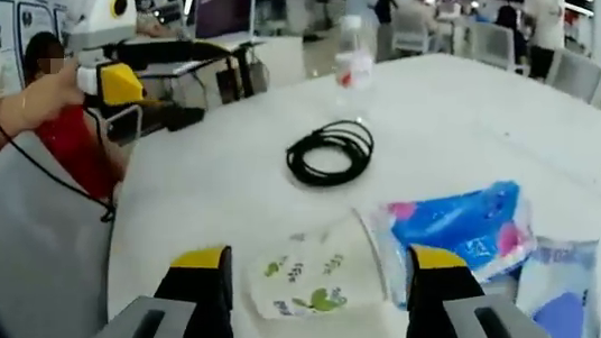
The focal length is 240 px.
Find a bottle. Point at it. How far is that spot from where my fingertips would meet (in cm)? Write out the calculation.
Where the fingertips would meet: pixel (336, 242), depth ≈ 12.8 cm
Bottle: pixel (354, 60), depth ≈ 34.3 cm
Forward = object depth - fingertip depth = 34.3 - 12.8 = 21.5 cm
Right of the fingertips ≈ 4.7 cm
Down from the fingertips ≈ -18.4 cm
Straight-line distance = √(forward² + right² + down²) = √(21.5² + 4.7² + (-18.4)²) = 28.7 cm
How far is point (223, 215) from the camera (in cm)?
24.1
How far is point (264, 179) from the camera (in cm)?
29.1
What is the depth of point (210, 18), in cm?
64.3
